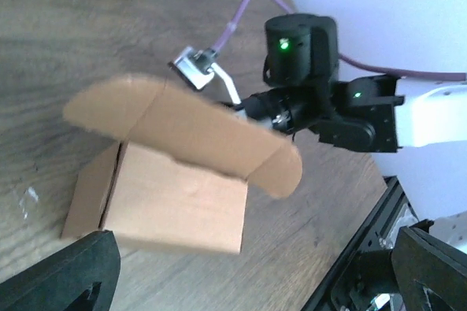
Is a small rightward camera yaw a good way to centre the cardboard lid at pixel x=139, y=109? No.
For 'the gripper does not have the cardboard lid on its ___ side' to be inaccurate in the camera view, which word goes in the blank, right or left? Left.
